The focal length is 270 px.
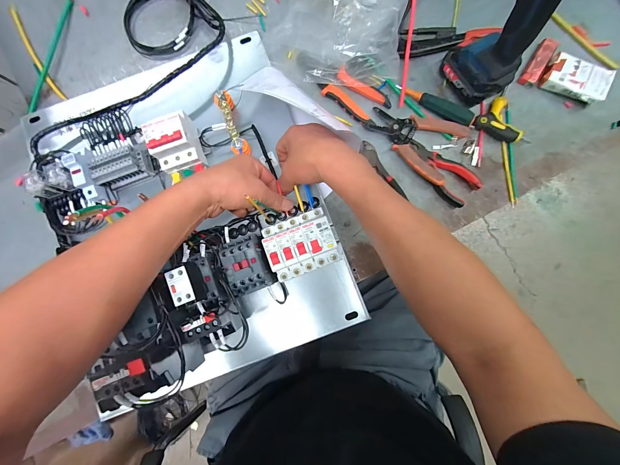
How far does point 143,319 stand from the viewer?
0.974 ft

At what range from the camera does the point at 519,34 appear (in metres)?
0.33

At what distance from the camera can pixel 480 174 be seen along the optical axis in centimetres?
41.7

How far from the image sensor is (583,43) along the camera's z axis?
16.69 inches

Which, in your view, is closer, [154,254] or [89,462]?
[154,254]

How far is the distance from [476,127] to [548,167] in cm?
12.9

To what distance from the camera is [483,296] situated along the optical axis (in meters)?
0.24

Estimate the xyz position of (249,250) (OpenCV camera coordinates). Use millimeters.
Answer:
(-76, 22, 333)

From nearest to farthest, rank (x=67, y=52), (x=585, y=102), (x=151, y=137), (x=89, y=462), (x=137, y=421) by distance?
(x=151, y=137) < (x=585, y=102) < (x=67, y=52) < (x=89, y=462) < (x=137, y=421)

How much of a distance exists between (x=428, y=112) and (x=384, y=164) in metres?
0.11

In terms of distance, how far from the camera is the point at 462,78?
40.3 centimetres

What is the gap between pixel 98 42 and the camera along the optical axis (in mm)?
464

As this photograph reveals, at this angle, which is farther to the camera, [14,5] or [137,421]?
[137,421]

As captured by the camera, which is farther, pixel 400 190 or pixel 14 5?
pixel 14 5

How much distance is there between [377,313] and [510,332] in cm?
28.4

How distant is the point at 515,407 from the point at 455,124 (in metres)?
0.38

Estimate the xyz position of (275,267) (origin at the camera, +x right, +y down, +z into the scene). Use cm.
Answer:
(-4.4, 4.5, 34.1)

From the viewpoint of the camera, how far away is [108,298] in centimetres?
21.9

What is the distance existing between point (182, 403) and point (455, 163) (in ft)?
3.66

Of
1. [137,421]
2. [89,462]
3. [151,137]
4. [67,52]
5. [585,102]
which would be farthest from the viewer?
[137,421]

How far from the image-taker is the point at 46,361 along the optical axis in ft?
0.61

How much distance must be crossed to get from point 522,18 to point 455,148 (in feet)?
0.54

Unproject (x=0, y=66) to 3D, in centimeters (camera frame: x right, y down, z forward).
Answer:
(-52.1, -28.0, 44.7)
